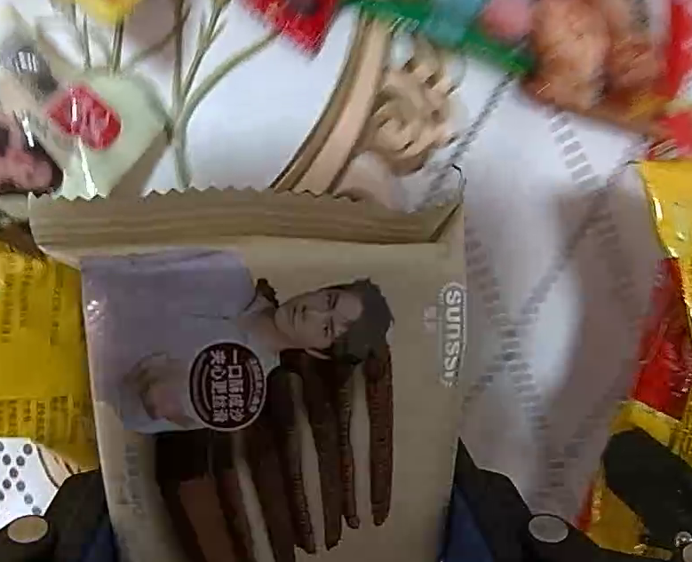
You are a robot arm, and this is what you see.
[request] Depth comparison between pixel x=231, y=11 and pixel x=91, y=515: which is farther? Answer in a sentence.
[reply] Between pixel x=231, y=11 and pixel x=91, y=515, the more distant from the lens is pixel x=231, y=11.
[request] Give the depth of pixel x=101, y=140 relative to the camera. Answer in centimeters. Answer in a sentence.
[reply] The distance between the camera and pixel x=101, y=140 comes out to 12.6 cm.
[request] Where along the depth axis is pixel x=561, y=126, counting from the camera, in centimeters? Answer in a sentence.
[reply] In camera coordinates, pixel x=561, y=126 has a depth of 16.1 cm.
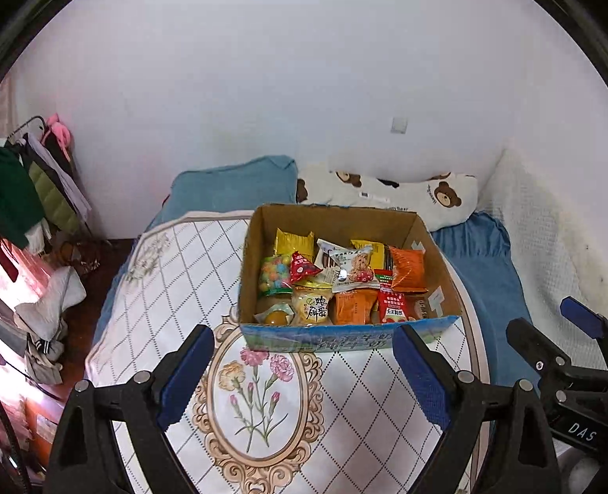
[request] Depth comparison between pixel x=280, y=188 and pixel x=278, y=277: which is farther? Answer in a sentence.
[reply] Between pixel x=280, y=188 and pixel x=278, y=277, the more distant from the lens is pixel x=280, y=188.
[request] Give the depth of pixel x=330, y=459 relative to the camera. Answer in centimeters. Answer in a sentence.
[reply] The distance between the camera and pixel x=330, y=459 comes out to 25.3 cm.
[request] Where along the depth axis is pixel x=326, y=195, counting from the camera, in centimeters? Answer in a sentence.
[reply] In camera coordinates, pixel x=326, y=195 has a depth of 111.7 cm.
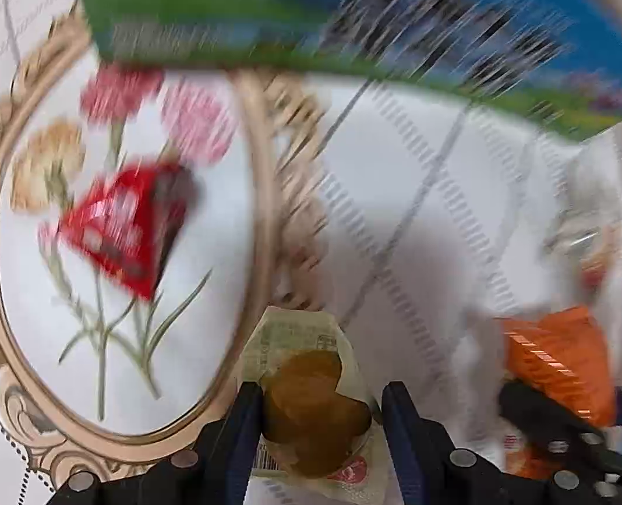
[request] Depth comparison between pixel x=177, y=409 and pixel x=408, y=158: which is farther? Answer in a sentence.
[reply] Between pixel x=177, y=409 and pixel x=408, y=158, the more distant from the lens is pixel x=408, y=158.
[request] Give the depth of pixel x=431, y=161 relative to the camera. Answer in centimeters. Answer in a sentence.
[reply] The distance between the camera and pixel x=431, y=161 comes out to 20.1 cm.
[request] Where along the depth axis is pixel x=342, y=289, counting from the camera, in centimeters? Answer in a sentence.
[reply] In camera coordinates, pixel x=342, y=289 has a depth of 17.7 cm.
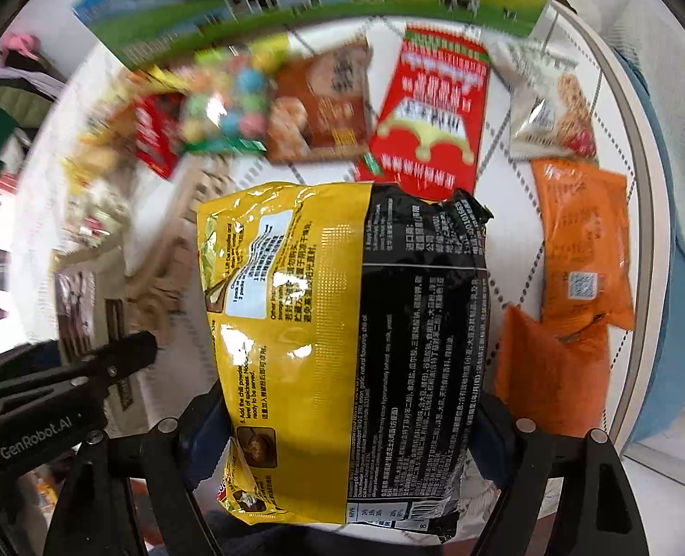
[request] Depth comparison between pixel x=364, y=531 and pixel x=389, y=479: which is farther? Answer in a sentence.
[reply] Between pixel x=364, y=531 and pixel x=389, y=479, the more distant from the lens is pixel x=364, y=531.
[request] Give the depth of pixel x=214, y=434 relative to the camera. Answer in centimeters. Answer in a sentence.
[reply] The distance between the camera and pixel x=214, y=434 comes out to 7.2 cm.
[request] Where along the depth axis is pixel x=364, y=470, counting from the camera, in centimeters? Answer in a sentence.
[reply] In camera coordinates, pixel x=364, y=470 has a depth of 7.2 cm.
